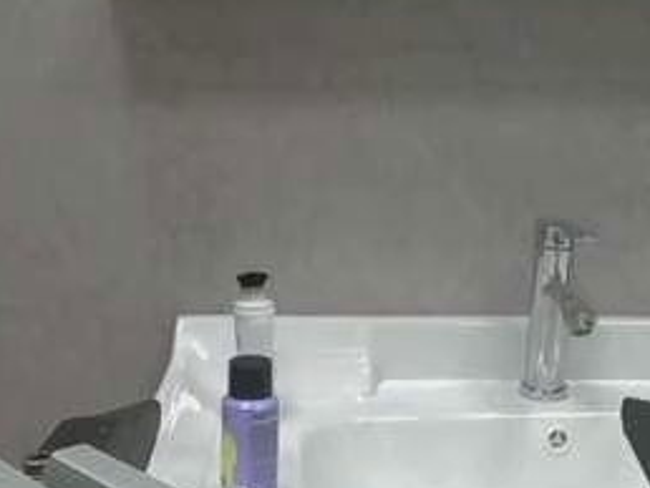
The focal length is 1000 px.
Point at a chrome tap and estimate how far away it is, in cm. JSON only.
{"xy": [558, 310], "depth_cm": 104.4}
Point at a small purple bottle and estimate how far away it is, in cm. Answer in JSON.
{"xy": [250, 411], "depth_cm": 74.5}
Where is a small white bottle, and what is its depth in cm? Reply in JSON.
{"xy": [250, 310], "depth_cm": 94.3}
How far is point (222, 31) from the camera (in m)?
1.070
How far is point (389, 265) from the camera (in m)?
1.114
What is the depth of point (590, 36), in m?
1.088
